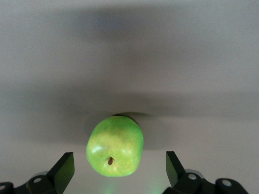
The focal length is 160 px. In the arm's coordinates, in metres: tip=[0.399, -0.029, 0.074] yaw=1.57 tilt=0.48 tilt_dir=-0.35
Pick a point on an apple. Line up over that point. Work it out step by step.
Apple: at (115, 146)
Going straight down, the gripper lands at: (131, 109)
Offset right in the picture ~ -0.011 m
Offset up in the picture ~ -0.016 m
Picture right, in the arm's axes = (cos(yaw), sin(yaw)) = (cos(1.57), sin(1.57)) = (0.001, 1.000)
Picture up, in the arm's axes = (-sin(yaw), cos(yaw)) = (-1.000, 0.001)
Move = offset right * picture right + offset up * picture up = -0.011 * (0.001, 1.000) + (-0.016) * (-1.000, 0.001) = (0.016, -0.011) m
New position = tip + move = (0.399, -0.029) + (0.016, -0.011) = (0.415, -0.040) m
Length of the move = sqrt(0.016**2 + (-0.011)**2) = 0.019 m
Already lined up (within 0.02 m)? 0.019 < 0.02, so yes
